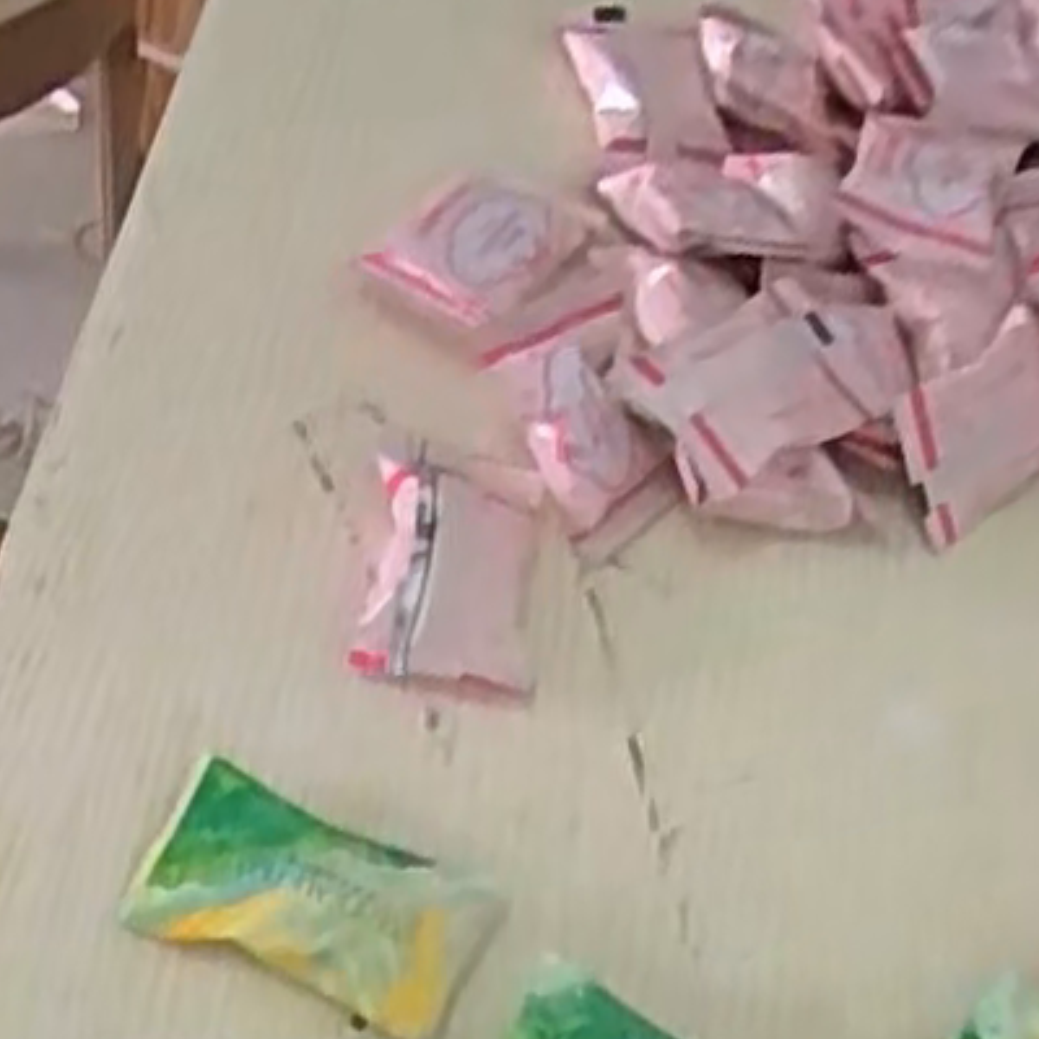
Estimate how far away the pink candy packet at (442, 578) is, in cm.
40.7
